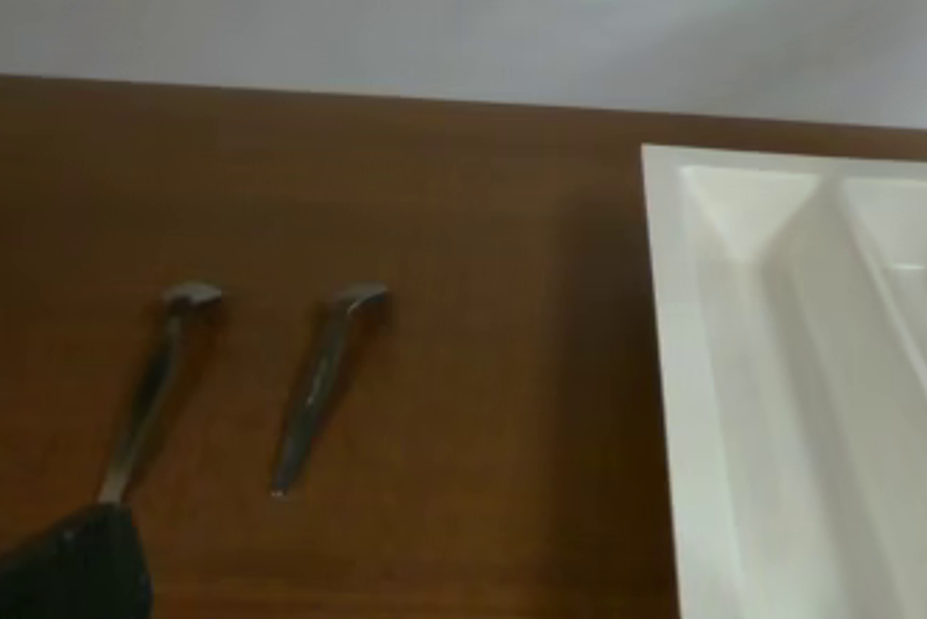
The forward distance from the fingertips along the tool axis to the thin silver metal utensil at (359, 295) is 29 cm.
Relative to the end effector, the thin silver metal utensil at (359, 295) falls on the left.
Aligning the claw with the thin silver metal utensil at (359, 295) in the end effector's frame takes 10 cm left and 14 cm down.
